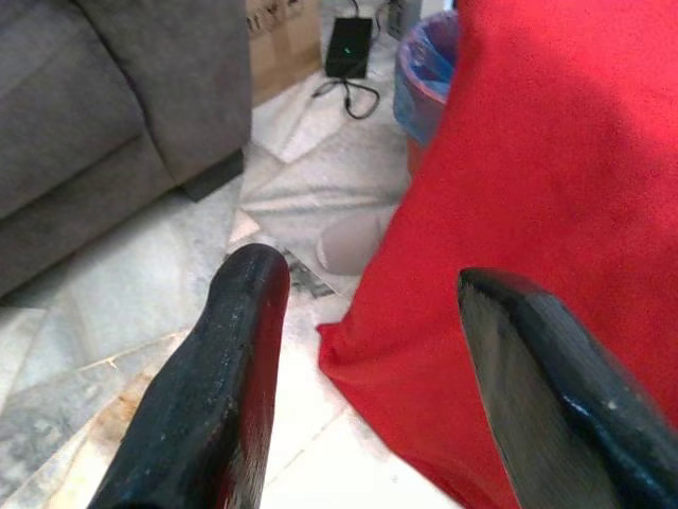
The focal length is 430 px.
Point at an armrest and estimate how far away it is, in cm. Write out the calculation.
Position in the image: (180, 52)
Opposite edges: (132, 88), (246, 23)
Apparent size = √((246 − 132)² + (88 − 23)²) = 131 px
Real size ≈ 19.1 cm
Depth = focal length × real size ÷ apparent size = 430 × 19.1 ÷ 131 = 62.7 cm
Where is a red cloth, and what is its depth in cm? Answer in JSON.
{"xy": [547, 179], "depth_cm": 27.4}
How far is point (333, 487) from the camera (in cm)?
56.8
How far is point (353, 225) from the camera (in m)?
0.698
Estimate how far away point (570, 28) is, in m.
0.258
